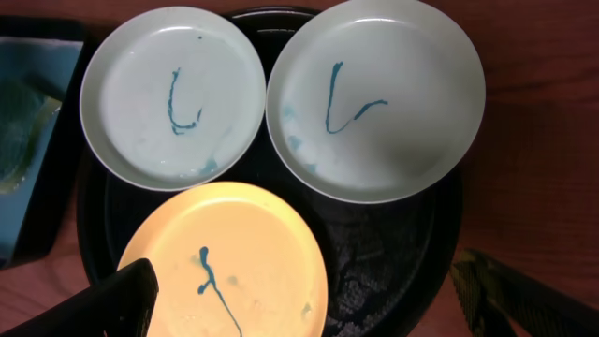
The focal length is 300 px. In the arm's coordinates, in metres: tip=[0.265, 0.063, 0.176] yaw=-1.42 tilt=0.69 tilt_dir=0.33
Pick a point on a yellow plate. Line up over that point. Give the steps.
Yellow plate: pixel (226, 240)
Where the gripper would land: (327, 256)
Error right in the image ≈ -0.091 m
Error up in the image ≈ 0.013 m
Image right, in the arm's axes = (cos(yaw), sin(yaw)) = (cos(-1.42), sin(-1.42)) = (0.150, -0.989)
Image up, in the arm's axes = (-sin(yaw), cos(yaw)) = (0.989, 0.150)
Move = error right · image right + error up · image up = -0.091 · (0.150, -0.989) + 0.013 · (0.989, 0.150) = (-0.001, 0.092) m
New position = tip + move = (0.265, 0.063) + (-0.001, 0.092) = (0.264, 0.155) m
Length of the move = √((-0.001)² + 0.092²) = 0.092 m
Lined up already (within 0.02 m)? 0.092 ≥ 0.02, so no
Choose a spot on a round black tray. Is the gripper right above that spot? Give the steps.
Round black tray: pixel (387, 242)
Where the gripper would land: (327, 256)
Error right in the image ≈ 0.053 m
Error up in the image ≈ 0.012 m
Image right, in the arm's axes = (cos(yaw), sin(yaw)) = (cos(-1.42), sin(-1.42)) = (0.150, -0.989)
Image up, in the arm's axes = (-sin(yaw), cos(yaw)) = (0.989, 0.150)
Move = error right · image right + error up · image up = 0.053 · (0.150, -0.989) + 0.012 · (0.989, 0.150) = (0.020, -0.051) m
New position = tip + move = (0.265, 0.063) + (0.020, -0.051) = (0.285, 0.012) m
Length of the move = √(0.020² + (-0.051)²) = 0.055 m
Lined up (within 0.02 m)? 0.055 ≥ 0.02, so no
